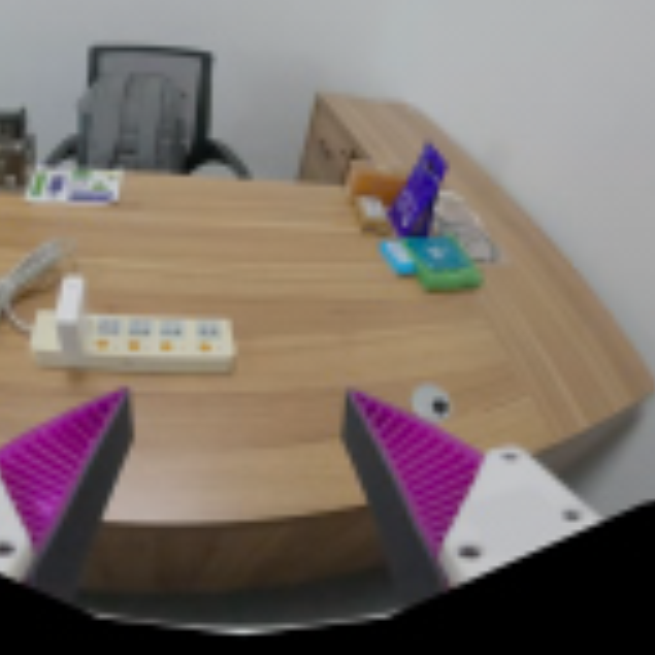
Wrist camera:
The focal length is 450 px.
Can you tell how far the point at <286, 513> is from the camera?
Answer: 48.1 centimeters.
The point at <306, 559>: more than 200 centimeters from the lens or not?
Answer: Nope.
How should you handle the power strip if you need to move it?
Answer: Grip its plastic casing, not the cord.
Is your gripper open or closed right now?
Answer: The gripper is open, with a wide gap between its two jaws.
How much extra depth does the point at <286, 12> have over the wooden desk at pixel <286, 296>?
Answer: 85.5 centimeters.
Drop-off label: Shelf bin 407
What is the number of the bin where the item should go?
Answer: Bin 407
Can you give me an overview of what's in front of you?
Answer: A curved wooden desk fills most of the view, with a cream power strip on the left and a few colourful items, including a purple one and a green one, towards the right. Behind the desk is a dark office chair with a grey backpack on it, against a plain pale wall.
